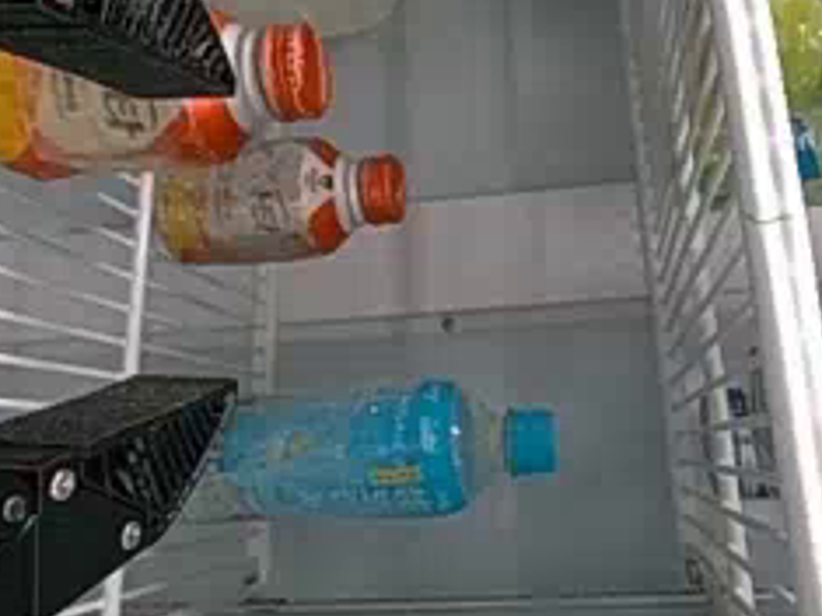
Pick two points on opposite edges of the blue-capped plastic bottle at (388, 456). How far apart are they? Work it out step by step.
Real size ≈ 5.9 cm
Edges: (388, 390), (388, 516)
Size in the image = 516 − 390 = 126 px
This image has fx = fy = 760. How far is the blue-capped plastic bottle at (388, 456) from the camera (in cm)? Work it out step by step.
Distance = focal length × real size ÷ size in the image = 760 × 5.9 ÷ 126 = 35.6 cm
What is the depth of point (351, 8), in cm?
45.0
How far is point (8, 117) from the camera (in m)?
0.287
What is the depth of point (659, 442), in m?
0.504
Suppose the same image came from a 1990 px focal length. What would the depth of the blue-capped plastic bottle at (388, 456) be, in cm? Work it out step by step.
Distance = focal length × real size ÷ size in the image = 1990 × 5.9 ÷ 126 = 93.2 cm
